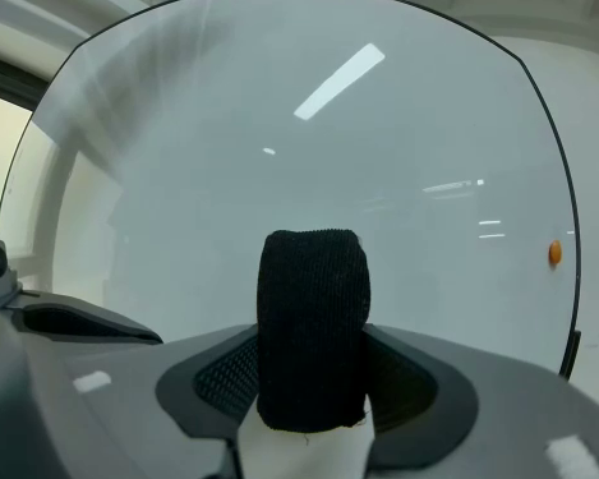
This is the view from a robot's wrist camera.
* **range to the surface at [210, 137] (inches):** 6.1
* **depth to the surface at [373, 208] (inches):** 5.8
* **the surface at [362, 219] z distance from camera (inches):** 5.7
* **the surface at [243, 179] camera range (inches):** 5.9
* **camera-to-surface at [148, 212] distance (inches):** 5.8
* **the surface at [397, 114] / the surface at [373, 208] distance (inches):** 4.2
